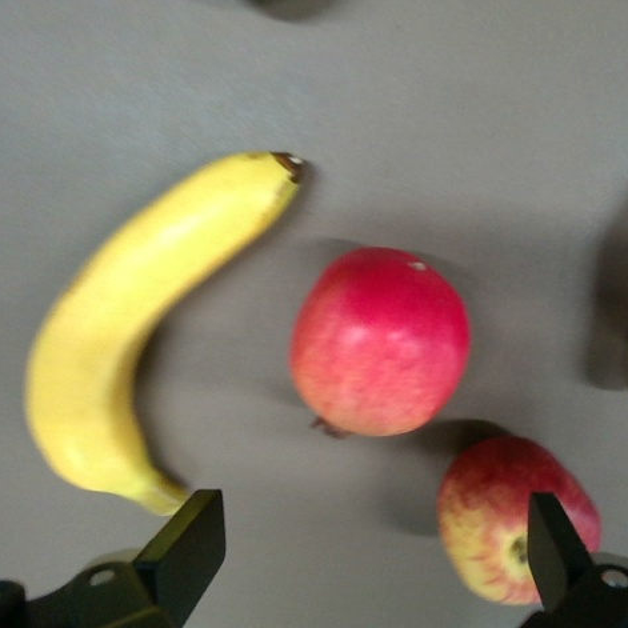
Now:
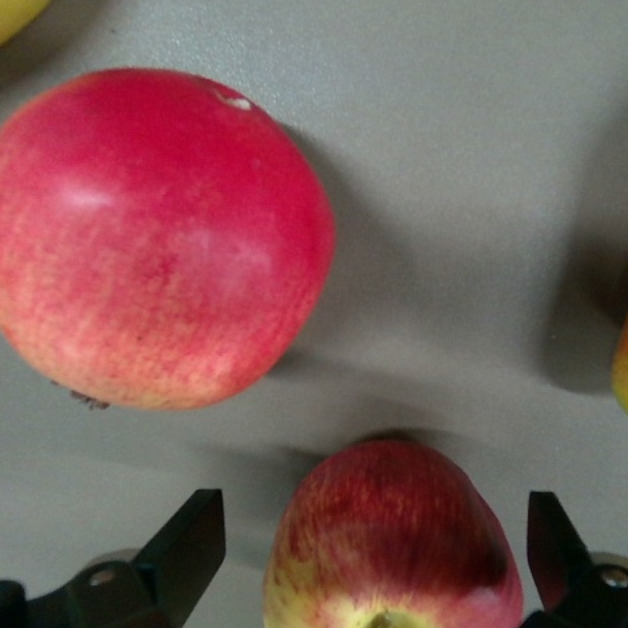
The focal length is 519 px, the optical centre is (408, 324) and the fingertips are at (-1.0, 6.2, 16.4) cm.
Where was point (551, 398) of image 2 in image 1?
[595, 395]
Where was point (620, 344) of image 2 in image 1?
out of view
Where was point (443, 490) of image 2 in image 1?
[545, 460]
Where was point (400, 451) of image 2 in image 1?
[510, 442]
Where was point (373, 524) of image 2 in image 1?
[511, 484]
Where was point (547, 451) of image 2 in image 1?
[597, 430]
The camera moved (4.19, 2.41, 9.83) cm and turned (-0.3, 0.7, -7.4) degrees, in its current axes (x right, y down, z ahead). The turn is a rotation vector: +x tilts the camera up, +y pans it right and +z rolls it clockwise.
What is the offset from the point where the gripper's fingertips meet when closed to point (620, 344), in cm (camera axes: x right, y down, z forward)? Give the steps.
In image 1: out of view, so can't triangulate
Depth by eye ≈ 15.8 cm
Right of the camera = (x − centre x) × depth ÷ focal length = (620 − 408) × 15.8 ÷ 519 = 6.5 cm
Down from the camera = (y − centre y) × depth ÷ focal length = (344 − 324) × 15.8 ÷ 519 = 0.6 cm
From the fingertips = (right, down, depth) − fingertips = (6.5, 0.6, 15.8) − (-1.0, 6.2, 16.4) = (7.5, -5.6, -0.6) cm
Would the fingertips close on that exact spot? no
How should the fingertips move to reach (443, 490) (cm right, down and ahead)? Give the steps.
In image 1: (545, 460)
Lens distortion: small
With the camera's turn undone = (545, 460) rotated by (0.3, -0.7, 7.4) degrees = (520, 473)
Parallax in x = 520 − 443 = 77 px
Pixels from centre = 520 − 408 = 112 px
Depth = (focal length × move right − pixels from centre × move ahead) ÷ parallax = (519 × 4.19 − 112 × 9.83) ÷ 77 = (2174.61 − 1100.96) ÷ 77 = 1073.65 ÷ 77 = 13.9 cm
Right of the camera = (x − centre x) × depth ÷ focal length = (443 − 408) × 13.9 ÷ 519 = 0.9 cm
Down from the camera = (y − centre y) × depth ÷ focal length = (490 − 324) × 13.9 ÷ 519 = 4.4 cm
From the fingertips = (right, down, depth) − fingertips = (0.9, 4.4, 13.9) − (-1.0, 6.2, 16.4) = (1.9, -1.8, -2.5) cm
Would the fingertips close on that exact spot? no
